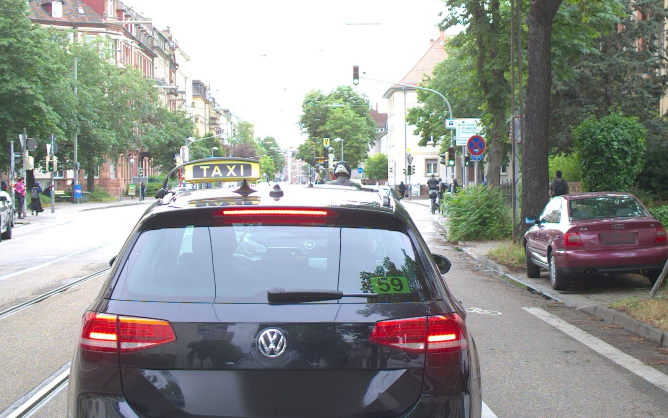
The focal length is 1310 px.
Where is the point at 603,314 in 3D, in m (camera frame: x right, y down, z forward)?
(3.30, 1.28, 16.07)

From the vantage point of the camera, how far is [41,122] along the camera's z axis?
76.2m

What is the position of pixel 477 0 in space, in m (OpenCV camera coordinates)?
(3.50, -5.06, 32.08)

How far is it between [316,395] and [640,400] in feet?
17.1

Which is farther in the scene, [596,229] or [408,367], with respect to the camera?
[596,229]

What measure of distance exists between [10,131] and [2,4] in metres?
7.44

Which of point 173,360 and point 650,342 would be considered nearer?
point 173,360

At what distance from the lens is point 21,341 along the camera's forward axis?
1247 cm

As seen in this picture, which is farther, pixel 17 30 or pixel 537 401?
pixel 17 30

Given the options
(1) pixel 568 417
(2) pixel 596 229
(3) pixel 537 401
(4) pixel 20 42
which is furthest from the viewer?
(4) pixel 20 42

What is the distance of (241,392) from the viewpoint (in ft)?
16.4

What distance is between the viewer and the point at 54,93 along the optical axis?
76.0m

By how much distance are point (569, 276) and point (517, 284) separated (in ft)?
5.88

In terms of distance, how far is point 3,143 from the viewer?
251 ft

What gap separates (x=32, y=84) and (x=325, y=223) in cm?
7234

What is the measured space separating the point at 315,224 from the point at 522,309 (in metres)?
11.7

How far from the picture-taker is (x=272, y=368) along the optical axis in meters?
4.88

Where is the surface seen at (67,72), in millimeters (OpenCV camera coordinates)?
(-15985, -8098, 78559)

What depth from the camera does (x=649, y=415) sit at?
9049 millimetres

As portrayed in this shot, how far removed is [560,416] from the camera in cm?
878

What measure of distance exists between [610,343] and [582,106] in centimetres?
2673

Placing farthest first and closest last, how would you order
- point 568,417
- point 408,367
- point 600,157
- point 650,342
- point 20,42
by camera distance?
point 20,42
point 600,157
point 650,342
point 568,417
point 408,367

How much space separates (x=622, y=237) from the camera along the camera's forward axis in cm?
1874
